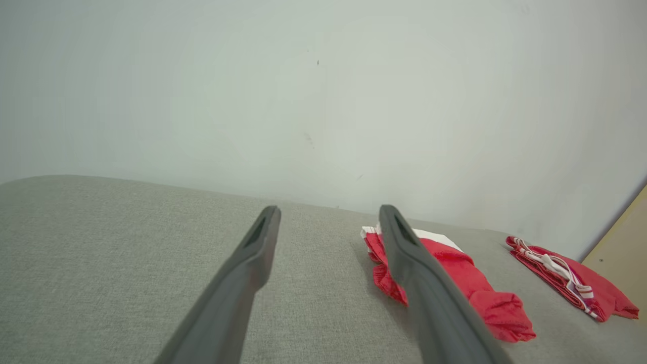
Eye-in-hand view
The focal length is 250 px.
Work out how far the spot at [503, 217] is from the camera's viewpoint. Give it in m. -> ~0.860 meters
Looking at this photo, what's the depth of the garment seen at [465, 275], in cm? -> ~28.8 centimeters
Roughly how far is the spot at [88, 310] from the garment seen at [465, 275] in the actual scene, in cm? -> ~36.6 centimeters
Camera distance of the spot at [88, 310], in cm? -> ~18.5 centimeters
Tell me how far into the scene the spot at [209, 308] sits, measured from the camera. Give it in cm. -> ~5.9 centimeters
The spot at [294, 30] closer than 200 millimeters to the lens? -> no
